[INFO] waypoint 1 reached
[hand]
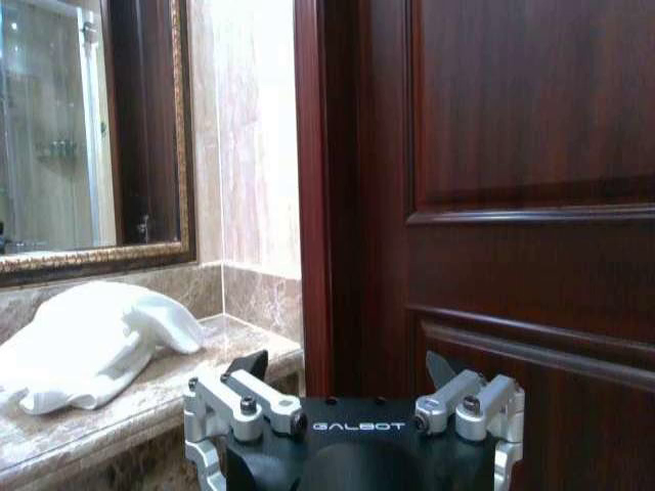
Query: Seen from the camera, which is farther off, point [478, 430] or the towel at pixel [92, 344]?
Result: The towel at pixel [92, 344]
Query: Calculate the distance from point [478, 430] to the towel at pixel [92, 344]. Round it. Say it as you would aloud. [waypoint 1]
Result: Twenty-six inches
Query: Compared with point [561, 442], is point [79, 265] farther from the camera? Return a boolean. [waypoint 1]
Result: True
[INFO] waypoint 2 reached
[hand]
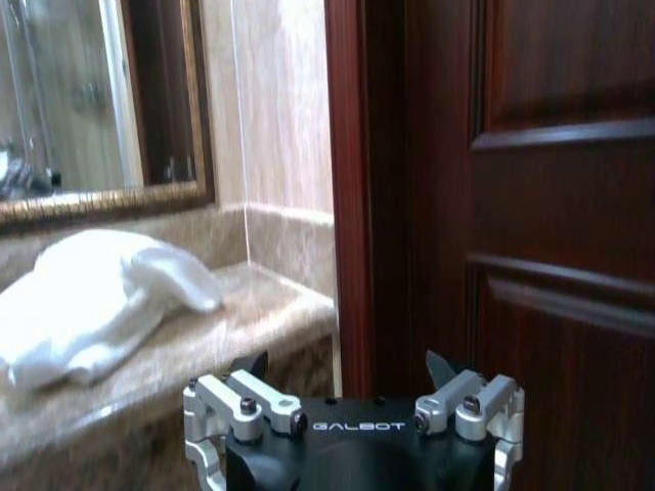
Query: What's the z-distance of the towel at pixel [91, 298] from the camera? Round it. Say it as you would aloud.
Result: Nineteen inches
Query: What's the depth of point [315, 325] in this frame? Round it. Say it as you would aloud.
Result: Twenty-four inches
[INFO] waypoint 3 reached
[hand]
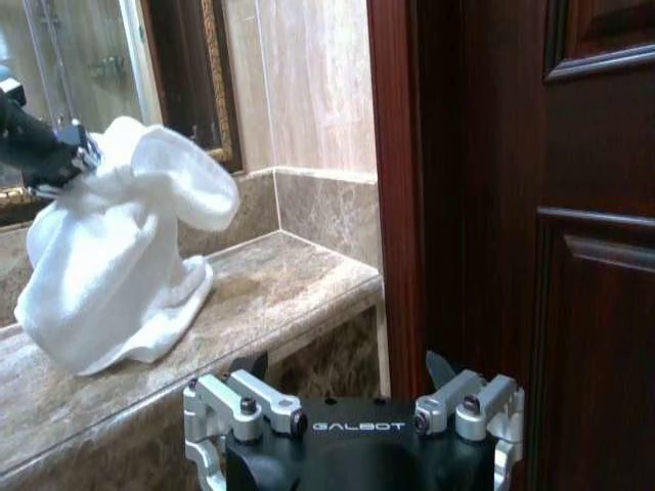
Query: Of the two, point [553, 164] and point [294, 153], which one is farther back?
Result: Point [294, 153]
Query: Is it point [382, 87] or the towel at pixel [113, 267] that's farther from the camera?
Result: Point [382, 87]
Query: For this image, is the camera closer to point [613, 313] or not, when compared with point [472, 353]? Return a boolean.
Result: True
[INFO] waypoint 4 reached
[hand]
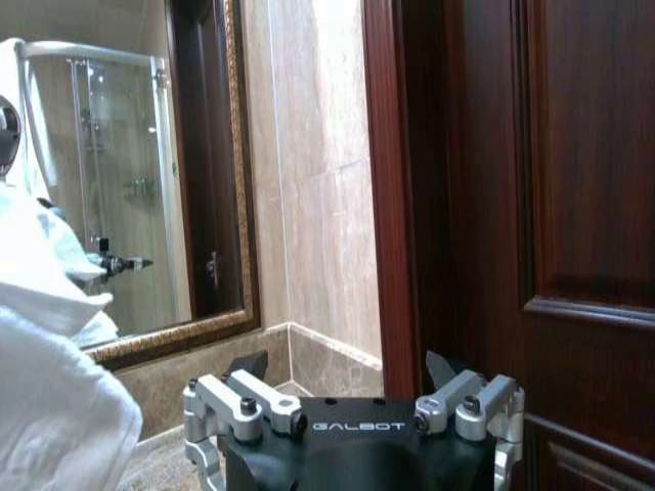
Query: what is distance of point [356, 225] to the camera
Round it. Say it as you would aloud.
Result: Twenty-six inches
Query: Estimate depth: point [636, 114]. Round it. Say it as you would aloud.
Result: Fifteen inches
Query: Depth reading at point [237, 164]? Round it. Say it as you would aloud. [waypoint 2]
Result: Thirty-four inches
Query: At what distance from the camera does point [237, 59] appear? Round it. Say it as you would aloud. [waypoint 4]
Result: Thirty-two inches
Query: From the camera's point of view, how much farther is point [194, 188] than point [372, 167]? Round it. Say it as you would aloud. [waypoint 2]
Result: Nine inches
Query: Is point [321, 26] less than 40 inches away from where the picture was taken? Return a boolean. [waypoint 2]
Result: True
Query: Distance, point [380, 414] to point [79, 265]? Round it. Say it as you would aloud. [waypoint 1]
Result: Thirty-three inches
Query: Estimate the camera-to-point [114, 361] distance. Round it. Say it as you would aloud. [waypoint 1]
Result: Twenty-two inches
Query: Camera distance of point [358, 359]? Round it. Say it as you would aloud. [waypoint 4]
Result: Twenty-six inches
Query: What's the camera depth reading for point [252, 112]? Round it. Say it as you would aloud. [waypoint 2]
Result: Thirty-two inches
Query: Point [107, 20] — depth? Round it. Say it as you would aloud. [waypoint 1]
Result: Sixty-six inches
